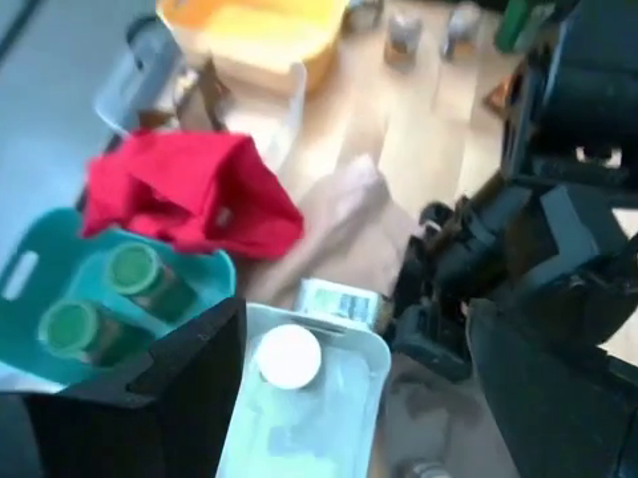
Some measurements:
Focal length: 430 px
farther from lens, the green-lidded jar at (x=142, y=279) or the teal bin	The teal bin
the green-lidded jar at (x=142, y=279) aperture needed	3.7 cm
